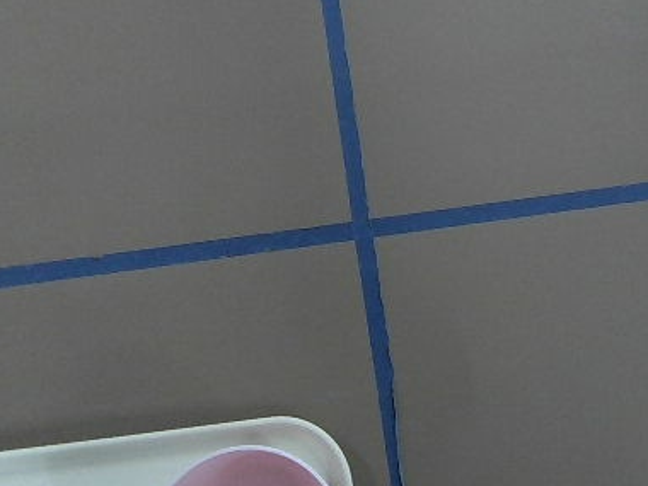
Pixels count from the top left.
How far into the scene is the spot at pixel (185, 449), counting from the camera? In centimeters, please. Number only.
39.3
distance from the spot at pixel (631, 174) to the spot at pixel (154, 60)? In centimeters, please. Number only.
26.4
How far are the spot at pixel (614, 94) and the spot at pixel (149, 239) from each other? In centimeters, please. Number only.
26.2
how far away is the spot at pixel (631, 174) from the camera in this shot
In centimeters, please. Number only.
41.8
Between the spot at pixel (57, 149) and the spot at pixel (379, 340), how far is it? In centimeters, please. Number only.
19.2
